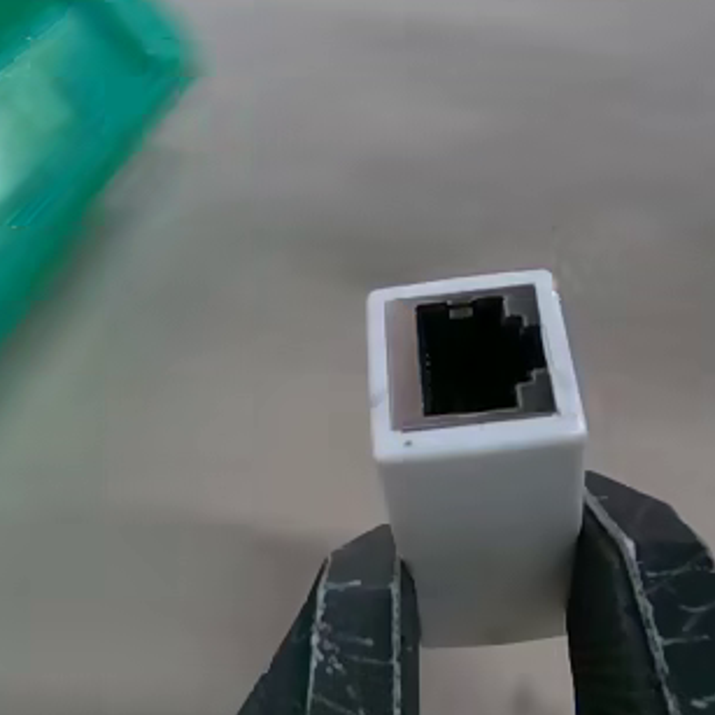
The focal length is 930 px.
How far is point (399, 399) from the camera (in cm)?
8.2
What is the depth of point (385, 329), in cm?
8.8
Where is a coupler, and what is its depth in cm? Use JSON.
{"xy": [471, 446], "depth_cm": 7.8}
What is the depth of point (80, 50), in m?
0.17
